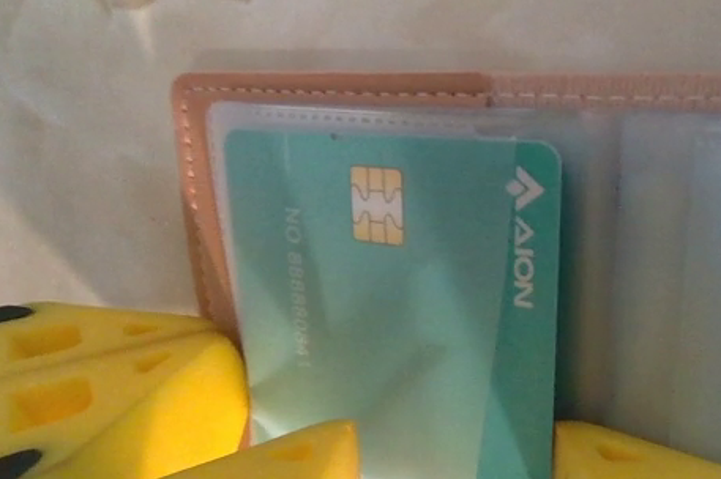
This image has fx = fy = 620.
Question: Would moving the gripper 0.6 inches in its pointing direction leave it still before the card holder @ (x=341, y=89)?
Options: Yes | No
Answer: Yes

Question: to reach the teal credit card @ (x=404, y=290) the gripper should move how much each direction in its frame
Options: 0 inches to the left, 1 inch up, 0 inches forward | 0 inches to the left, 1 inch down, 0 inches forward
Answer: 0 inches to the left, 1 inch up, 0 inches forward

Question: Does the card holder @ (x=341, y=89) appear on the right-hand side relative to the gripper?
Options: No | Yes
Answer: No

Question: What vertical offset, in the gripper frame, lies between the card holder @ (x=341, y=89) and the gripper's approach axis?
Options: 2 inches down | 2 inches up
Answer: 2 inches up

